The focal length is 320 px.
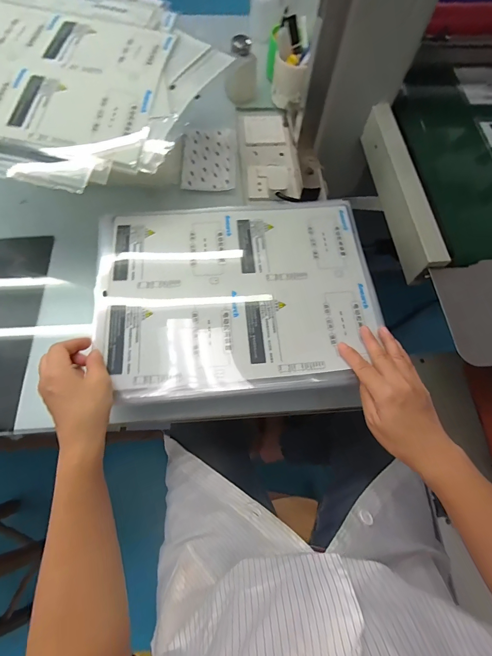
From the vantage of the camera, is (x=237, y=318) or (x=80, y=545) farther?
(x=237, y=318)

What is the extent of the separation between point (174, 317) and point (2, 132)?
34.3 centimetres

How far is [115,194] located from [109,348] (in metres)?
0.346

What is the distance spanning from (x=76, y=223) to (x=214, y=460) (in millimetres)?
493

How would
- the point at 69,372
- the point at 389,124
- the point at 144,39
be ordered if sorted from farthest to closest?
1. the point at 389,124
2. the point at 144,39
3. the point at 69,372

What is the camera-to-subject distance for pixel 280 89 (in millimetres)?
716

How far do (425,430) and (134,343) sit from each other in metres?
0.355

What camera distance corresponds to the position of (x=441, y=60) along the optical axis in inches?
32.01

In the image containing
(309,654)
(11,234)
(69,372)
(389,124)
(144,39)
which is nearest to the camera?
(309,654)

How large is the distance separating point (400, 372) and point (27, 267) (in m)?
0.780

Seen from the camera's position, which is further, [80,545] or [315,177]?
[315,177]

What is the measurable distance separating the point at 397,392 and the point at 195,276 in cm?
29.9

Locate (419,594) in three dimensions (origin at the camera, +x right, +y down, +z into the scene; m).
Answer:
(0.133, 0.204, 0.246)

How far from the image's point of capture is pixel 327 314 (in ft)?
1.453

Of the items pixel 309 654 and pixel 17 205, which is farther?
pixel 17 205

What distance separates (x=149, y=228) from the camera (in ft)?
1.611

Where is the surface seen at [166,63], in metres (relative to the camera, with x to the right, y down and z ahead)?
(-0.122, -0.409, 0.497)

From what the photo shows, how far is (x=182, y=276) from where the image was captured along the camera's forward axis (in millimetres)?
459

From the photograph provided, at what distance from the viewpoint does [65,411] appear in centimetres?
33.6

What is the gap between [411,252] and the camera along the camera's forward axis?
23.67 inches

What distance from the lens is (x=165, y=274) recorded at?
45.8 centimetres

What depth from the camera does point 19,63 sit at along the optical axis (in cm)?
47.7

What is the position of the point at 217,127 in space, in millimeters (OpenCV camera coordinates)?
(-63, -442, 707)
